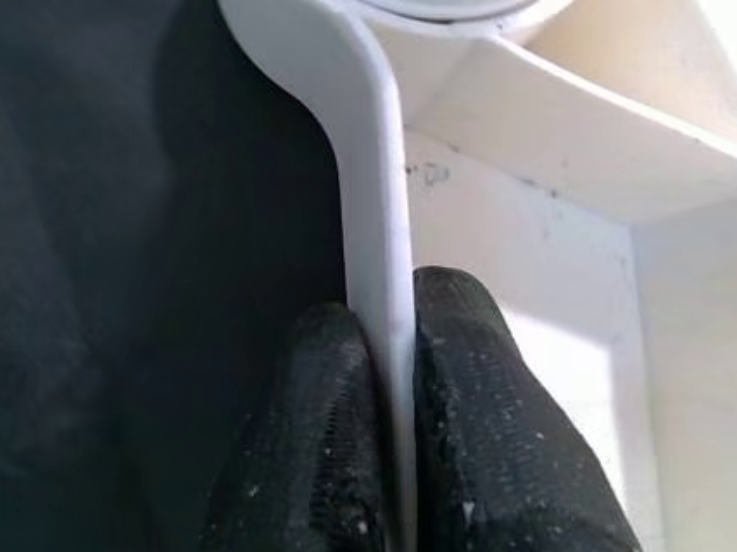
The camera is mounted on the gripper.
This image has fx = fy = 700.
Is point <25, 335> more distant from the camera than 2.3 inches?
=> Yes.
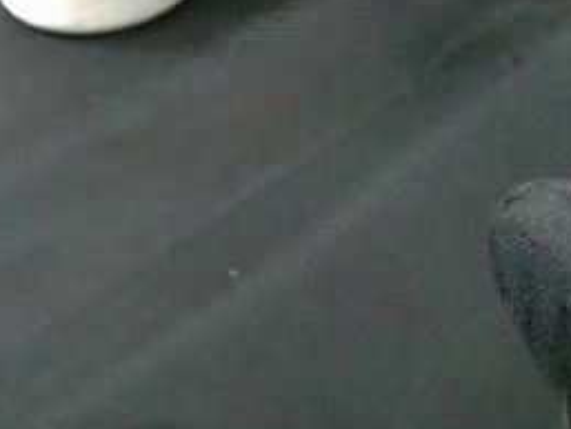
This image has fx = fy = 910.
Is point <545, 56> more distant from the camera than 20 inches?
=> No.
